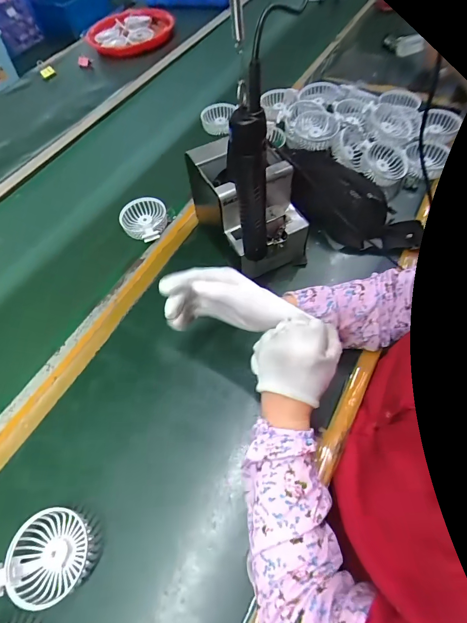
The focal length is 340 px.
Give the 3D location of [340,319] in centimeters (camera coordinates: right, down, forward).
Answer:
(13.8, 1.0, 43.3)

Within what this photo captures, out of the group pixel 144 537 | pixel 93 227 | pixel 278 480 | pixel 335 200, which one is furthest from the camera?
pixel 93 227

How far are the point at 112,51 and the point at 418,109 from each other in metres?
0.905

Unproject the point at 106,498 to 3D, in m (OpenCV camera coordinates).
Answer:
(-0.161, 0.235, 0.424)

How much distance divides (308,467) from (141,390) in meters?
0.255

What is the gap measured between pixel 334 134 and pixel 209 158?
0.984 feet

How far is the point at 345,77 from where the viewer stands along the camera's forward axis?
84.2cm

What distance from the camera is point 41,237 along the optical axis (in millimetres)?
798

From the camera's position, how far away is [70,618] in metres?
0.370

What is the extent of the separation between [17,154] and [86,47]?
16.65 inches

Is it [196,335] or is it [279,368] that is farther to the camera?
[196,335]

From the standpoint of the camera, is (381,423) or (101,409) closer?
(381,423)

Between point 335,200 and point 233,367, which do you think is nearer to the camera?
point 233,367

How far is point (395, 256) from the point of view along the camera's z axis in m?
0.567

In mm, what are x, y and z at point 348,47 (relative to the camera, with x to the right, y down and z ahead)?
(319, -733, 932)

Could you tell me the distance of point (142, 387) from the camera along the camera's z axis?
48.5 centimetres

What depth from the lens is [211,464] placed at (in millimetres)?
435

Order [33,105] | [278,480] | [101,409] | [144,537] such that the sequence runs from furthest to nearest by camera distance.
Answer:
[33,105], [101,409], [144,537], [278,480]

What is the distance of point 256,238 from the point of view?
0.455 meters

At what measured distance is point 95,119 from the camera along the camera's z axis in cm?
95.4

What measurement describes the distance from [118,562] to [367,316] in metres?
0.420

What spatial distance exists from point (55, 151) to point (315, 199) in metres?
0.684

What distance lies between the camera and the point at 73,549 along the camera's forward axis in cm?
38.8
